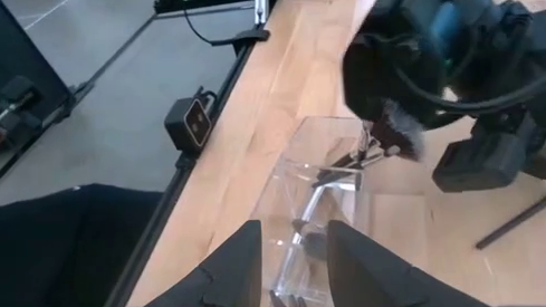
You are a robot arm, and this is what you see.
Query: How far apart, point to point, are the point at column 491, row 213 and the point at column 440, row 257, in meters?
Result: They're about 0.061 meters apart.
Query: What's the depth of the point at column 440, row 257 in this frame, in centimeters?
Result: The depth is 27.9 centimeters.
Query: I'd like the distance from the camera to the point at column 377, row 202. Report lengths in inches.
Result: 12.9 inches from the camera.
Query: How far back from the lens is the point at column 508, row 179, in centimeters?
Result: Roughly 22.8 centimeters.
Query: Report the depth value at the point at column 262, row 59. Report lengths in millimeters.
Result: Approximately 560 millimeters.
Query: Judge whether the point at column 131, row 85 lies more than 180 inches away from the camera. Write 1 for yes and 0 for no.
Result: 0
